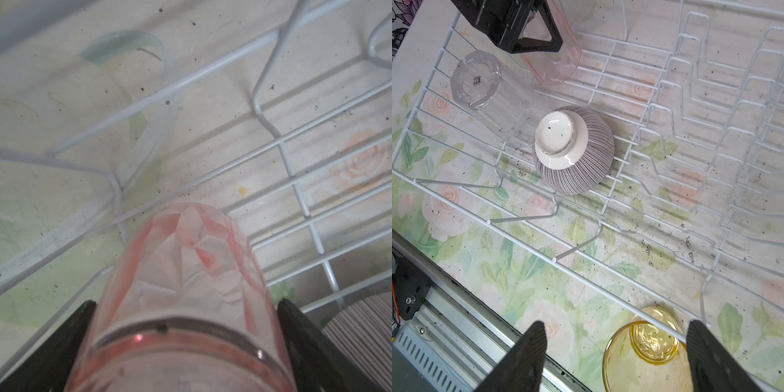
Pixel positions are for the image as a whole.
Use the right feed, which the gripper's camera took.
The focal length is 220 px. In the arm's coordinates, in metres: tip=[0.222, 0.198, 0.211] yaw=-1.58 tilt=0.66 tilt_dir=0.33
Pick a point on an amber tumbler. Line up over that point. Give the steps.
Amber tumbler: at (648, 346)
Where the gripper would land: (652, 271)
Offset right in the picture ≈ -0.007 m
Offset up in the picture ≈ -0.085 m
Picture right, in the arm's axes = (cos(yaw), sin(yaw)) = (cos(-1.58), sin(-1.58)) = (-0.009, -1.000)
Picture up, in the arm's axes = (-sin(yaw), cos(yaw)) = (1.000, -0.009)
Move = offset right × picture right + offset up × picture up = -0.007 × (-0.009, -1.000) + (-0.085) × (1.000, -0.009) = (-0.085, 0.008) m
New position = tip + move = (0.222, 0.198) + (-0.085, 0.008) = (0.137, 0.206) m
Length of the move = √((-0.085)² + 0.008²) = 0.085 m
Lined up before the move (within 0.02 m)? 0.085 ≥ 0.02, so no
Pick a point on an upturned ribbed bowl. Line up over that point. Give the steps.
Upturned ribbed bowl: at (574, 156)
Where the gripper would land: (652, 271)
Offset right in the picture ≈ -0.080 m
Offset up in the picture ≈ 0.128 m
Picture right, in the arm's axes = (cos(yaw), sin(yaw)) = (cos(-1.58), sin(-1.58)) = (-0.009, -1.000)
Picture up, in the arm's axes = (-sin(yaw), cos(yaw)) = (1.000, -0.009)
Move = offset right × picture right + offset up × picture up = -0.080 × (-0.009, -1.000) + 0.128 × (1.000, -0.009) = (0.129, 0.079) m
New position = tip + move = (0.222, 0.198) + (0.129, 0.079) = (0.351, 0.277) m
Length of the move = √(0.129² + 0.079²) = 0.151 m
Lined up before the move (within 0.02 m)? 0.151 ≥ 0.02, so no
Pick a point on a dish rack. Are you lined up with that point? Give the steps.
Dish rack: at (733, 189)
Where the gripper would land: (652, 271)
Offset right in the picture ≈ 0.103 m
Offset up in the picture ≈ 0.096 m
Picture right, in the arm's axes = (cos(yaw), sin(yaw)) = (cos(-1.58), sin(-1.58)) = (-0.009, -1.000)
Picture up, in the arm's axes = (-sin(yaw), cos(yaw)) = (1.000, -0.009)
Move = offset right × picture right + offset up × picture up = 0.103 × (-0.009, -1.000) + 0.096 × (1.000, -0.009) = (0.095, -0.104) m
New position = tip + move = (0.222, 0.198) + (0.095, -0.104) = (0.317, 0.094) m
Length of the move = √(0.095² + (-0.104)²) = 0.141 m
Lined up (within 0.02 m)? 0.141 ≥ 0.02, so no
